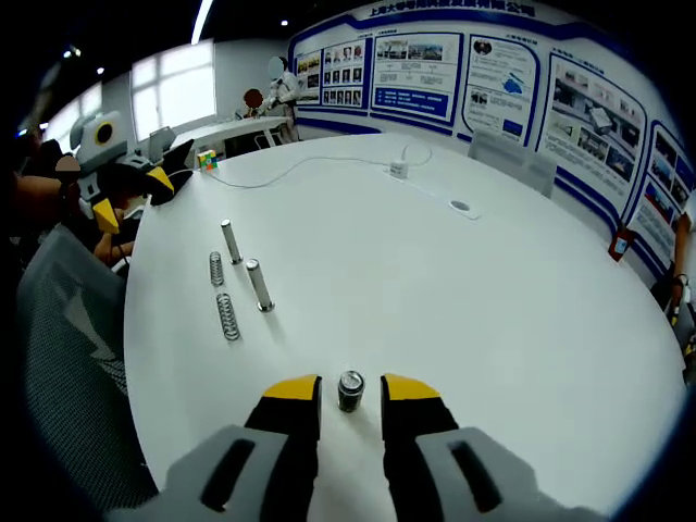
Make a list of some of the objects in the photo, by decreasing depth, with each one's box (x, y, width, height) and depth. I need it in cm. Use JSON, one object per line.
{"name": "gray mesh chair", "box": [468, 129, 88, 69], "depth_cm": 68.8}
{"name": "metal spring", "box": [209, 251, 15, 36], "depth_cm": 24.0}
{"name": "small metal cylinder", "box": [221, 219, 22, 45], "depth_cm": 22.8}
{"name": "small metal cylinder", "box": [246, 259, 28, 53], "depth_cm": 20.9}
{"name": "metal spring", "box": [216, 294, 24, 46], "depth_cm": 18.8}
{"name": "small metal cylinder", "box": [338, 370, 26, 42], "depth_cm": 11.5}

